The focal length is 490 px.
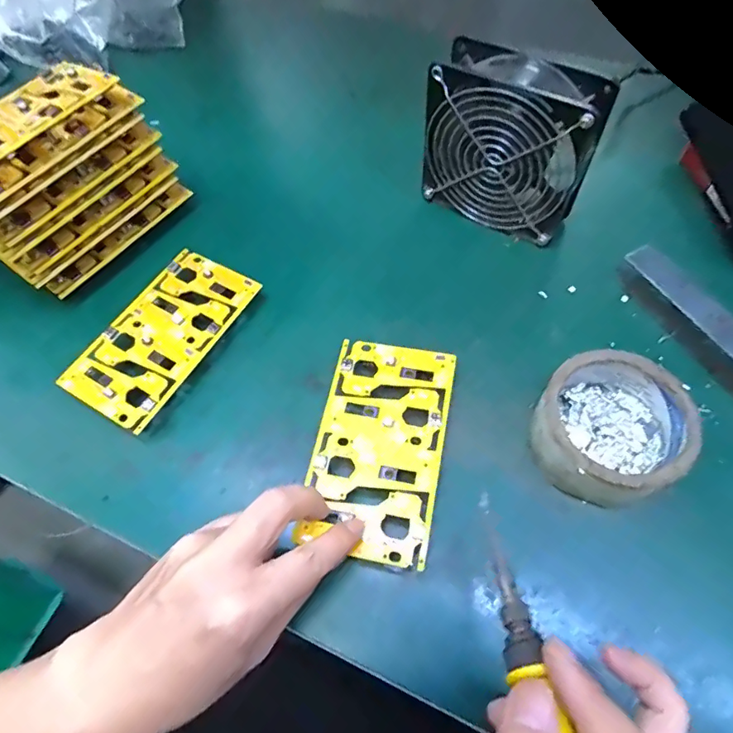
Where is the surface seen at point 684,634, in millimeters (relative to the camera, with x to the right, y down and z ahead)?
(171, 144, 266)

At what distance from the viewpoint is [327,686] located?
31.5cm

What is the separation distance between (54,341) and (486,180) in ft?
1.174

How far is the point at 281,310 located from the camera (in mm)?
385

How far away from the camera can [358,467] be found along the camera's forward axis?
30.6 centimetres

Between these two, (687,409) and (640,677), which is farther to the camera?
(687,409)

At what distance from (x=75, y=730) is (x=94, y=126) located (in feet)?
1.181

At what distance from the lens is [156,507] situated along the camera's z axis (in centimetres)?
31.8

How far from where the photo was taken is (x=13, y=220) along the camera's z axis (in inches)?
13.51

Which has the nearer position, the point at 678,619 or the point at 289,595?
the point at 289,595

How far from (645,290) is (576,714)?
0.282 meters

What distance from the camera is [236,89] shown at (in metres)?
0.547

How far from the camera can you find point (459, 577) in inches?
11.35

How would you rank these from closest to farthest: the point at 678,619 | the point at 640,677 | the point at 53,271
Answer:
the point at 640,677, the point at 678,619, the point at 53,271

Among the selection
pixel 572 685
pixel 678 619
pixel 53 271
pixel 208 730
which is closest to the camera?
pixel 572 685

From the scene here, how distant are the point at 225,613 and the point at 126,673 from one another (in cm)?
5.6

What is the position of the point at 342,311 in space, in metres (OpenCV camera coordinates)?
(-0.019, -0.042, 0.378)

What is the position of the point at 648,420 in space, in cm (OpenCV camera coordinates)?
(18.0, 3.5, 31.6)

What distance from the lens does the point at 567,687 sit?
18.5 centimetres

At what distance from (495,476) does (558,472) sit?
0.038 m

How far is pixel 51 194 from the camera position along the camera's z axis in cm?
35.4

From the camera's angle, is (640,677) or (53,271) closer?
(640,677)

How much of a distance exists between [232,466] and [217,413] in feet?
0.138
